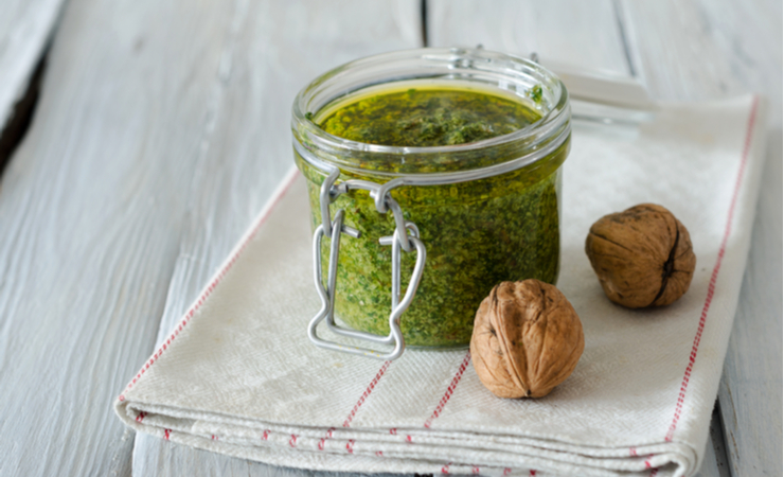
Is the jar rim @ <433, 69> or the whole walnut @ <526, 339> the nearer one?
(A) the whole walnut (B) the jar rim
(A) the whole walnut
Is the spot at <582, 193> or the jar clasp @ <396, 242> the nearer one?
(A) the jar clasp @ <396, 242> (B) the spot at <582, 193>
(A) the jar clasp @ <396, 242>
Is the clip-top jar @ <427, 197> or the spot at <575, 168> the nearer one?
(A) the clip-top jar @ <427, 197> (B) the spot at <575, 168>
(A) the clip-top jar @ <427, 197>
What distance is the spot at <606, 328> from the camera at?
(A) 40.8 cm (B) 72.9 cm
(A) 40.8 cm
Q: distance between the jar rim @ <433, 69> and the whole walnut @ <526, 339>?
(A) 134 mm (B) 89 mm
(A) 134 mm
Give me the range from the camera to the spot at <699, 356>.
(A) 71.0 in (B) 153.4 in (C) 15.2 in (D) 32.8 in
(C) 15.2 in
